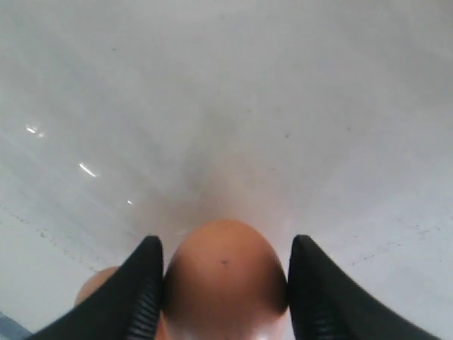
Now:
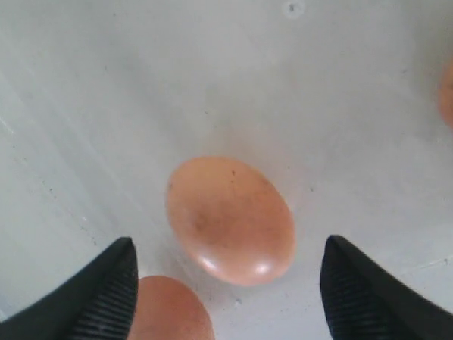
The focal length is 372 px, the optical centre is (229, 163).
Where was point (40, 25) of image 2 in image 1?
out of view
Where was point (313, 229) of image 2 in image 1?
[296, 187]
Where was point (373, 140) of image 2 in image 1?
[364, 50]
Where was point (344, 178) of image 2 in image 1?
[328, 113]
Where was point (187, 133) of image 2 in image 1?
[102, 82]
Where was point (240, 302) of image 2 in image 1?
hidden
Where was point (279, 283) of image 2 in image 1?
hidden
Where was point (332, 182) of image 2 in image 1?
[313, 122]
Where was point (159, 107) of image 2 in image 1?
[53, 49]
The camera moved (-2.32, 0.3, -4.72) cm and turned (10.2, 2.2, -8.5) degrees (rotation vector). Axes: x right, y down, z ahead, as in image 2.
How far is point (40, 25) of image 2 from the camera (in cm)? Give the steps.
Match in image 1: out of view, so can't triangulate
Depth by eye ≈ 16.6 cm
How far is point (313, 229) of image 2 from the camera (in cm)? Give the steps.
Match in image 1: (296, 187)
Lens distortion: small
Without the rotation = (296, 187) rotated by (-10.2, -2.2, 8.5) degrees = (274, 263)
Disparity in x = 274 - 313 = -39 px
Pixels from centre = 274 - 229 = 45 px
Depth = (focal length · move right - pixels from centre · move ahead) / disparity = (372 · (-2.32) - 45 · (-4.72)) / (-39) = (-863.04 - (-212.4)) / (-39) = -650.64 / (-39) = 16.7 cm
